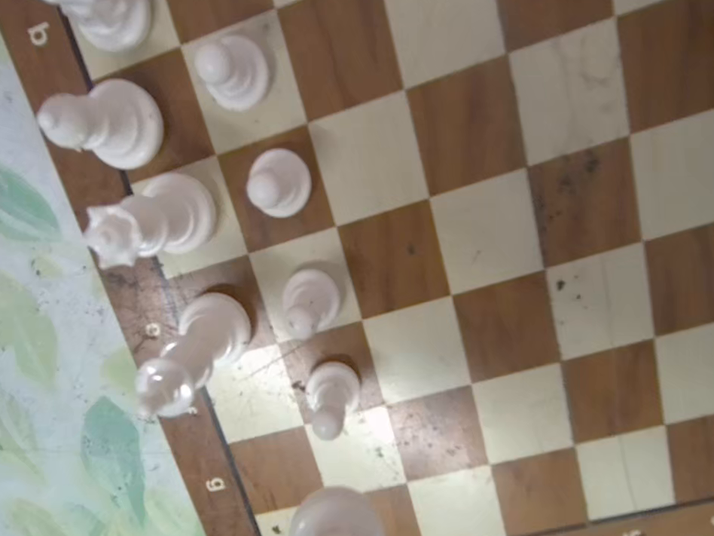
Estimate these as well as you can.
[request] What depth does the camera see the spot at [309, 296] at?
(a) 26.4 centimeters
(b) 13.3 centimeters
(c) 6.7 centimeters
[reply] (b) 13.3 centimeters
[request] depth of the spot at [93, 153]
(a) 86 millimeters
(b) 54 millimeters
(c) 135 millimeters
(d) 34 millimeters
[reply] (c) 135 millimeters
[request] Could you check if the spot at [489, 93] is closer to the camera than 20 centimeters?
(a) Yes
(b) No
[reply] (a) Yes
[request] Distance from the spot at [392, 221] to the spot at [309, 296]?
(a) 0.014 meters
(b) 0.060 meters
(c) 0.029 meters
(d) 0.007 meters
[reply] (c) 0.029 meters
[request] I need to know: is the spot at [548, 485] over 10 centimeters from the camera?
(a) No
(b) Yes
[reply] (b) Yes
